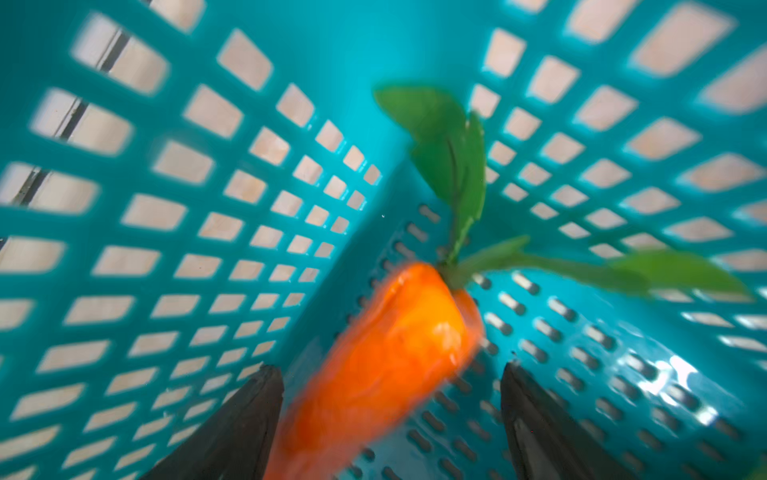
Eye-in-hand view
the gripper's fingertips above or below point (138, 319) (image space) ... below
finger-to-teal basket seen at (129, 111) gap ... 0.100 meters
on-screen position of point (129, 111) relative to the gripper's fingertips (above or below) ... above
